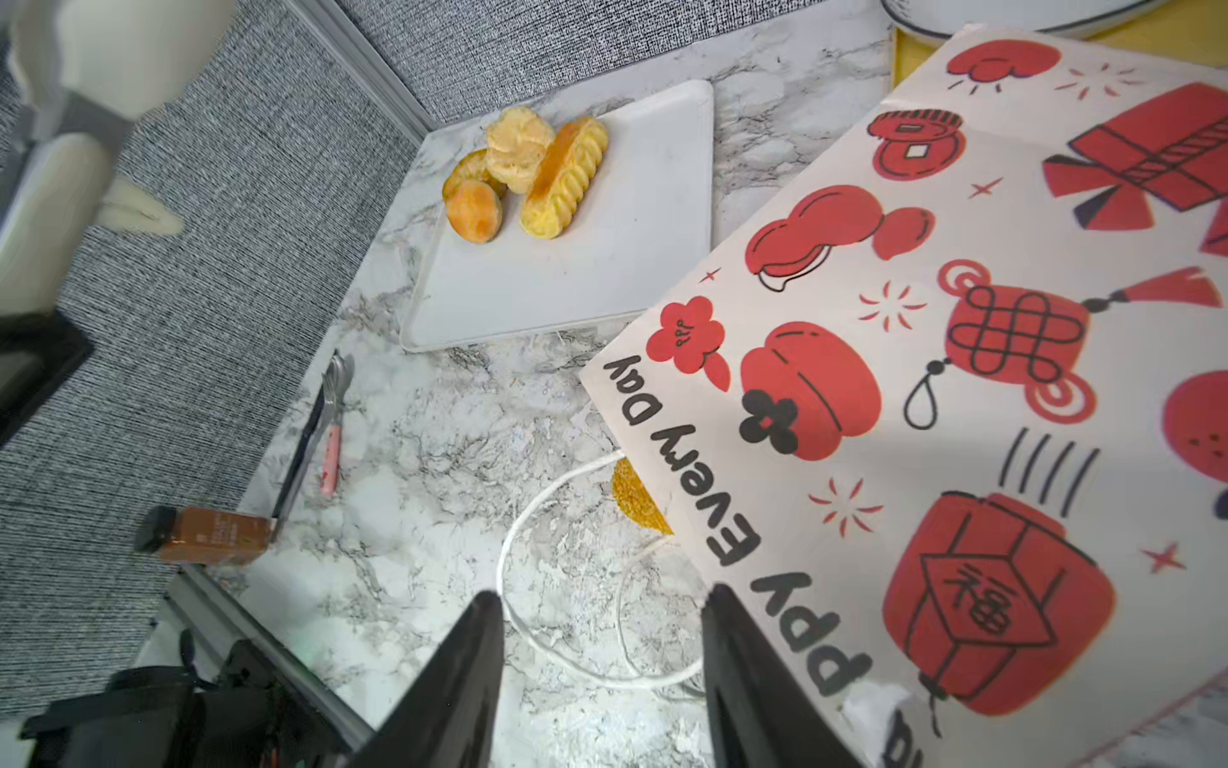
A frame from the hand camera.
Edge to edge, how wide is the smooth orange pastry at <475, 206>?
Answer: 6.7 centimetres
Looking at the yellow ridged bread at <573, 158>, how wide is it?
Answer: 5.8 centimetres
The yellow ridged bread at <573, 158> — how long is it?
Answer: 14.6 centimetres
